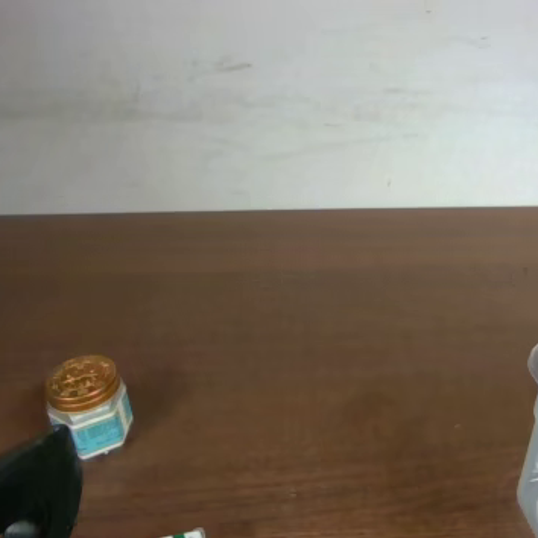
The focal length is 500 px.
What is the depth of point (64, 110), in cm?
54.4
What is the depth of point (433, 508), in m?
0.270
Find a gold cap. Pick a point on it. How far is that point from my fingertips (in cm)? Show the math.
Where the fingertips would meet: at (317, 449), depth ≈ 9.5 cm
Gold cap: at (82, 382), depth ≈ 27.6 cm
Ahead = object depth - fingertip depth = 27.6 - 9.5 = 18.1 cm
Right of the fingertips ≈ -13.4 cm
Down from the fingertips ≈ 2.7 cm
Distance = √(ahead² + right² + down²) = √(18.1² + (-13.4)² + 2.7²) = 22.7 cm
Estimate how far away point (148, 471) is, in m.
0.287
